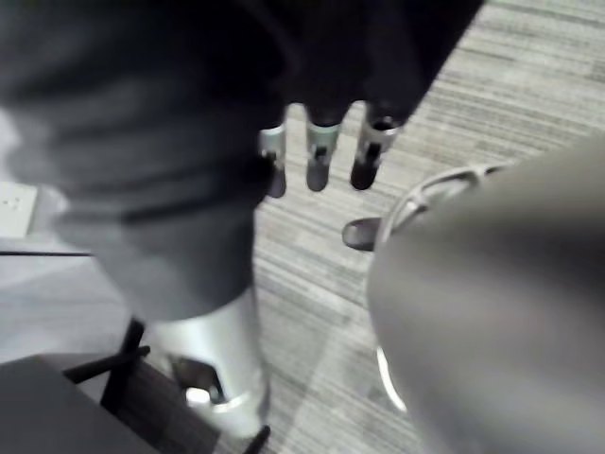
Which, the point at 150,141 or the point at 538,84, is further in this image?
the point at 538,84

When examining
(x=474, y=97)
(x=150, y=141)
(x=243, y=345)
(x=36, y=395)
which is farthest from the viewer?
(x=474, y=97)

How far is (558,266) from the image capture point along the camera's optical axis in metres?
0.090

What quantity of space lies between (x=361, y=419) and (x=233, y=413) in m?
0.600

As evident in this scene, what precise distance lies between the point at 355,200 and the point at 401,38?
0.538 meters

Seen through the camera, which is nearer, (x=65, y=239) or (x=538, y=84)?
(x=65, y=239)

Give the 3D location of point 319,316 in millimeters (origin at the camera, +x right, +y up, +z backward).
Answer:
(54, -171, -606)

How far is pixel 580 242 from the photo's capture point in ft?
0.293

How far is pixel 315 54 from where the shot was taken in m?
0.062

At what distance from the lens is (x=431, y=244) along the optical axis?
88 mm

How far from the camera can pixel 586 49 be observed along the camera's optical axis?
1.616ft

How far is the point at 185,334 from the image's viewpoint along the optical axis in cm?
6.4

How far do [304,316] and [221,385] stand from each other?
55.9 cm

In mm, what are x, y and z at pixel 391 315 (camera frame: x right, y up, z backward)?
(32, -26, -93)

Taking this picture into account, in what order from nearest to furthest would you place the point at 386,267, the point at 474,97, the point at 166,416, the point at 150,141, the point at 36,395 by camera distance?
the point at 150,141
the point at 386,267
the point at 36,395
the point at 474,97
the point at 166,416

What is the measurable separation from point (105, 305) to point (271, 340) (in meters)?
0.376

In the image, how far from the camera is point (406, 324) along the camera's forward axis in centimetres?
8.7

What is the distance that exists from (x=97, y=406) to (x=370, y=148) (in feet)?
2.069

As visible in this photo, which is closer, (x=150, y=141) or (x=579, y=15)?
(x=150, y=141)

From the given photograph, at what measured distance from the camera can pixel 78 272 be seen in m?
0.540

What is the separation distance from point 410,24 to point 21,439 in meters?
0.633

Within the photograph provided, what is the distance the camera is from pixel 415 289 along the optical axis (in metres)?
0.086

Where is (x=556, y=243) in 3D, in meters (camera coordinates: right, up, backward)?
(0.087, -0.003, -0.094)
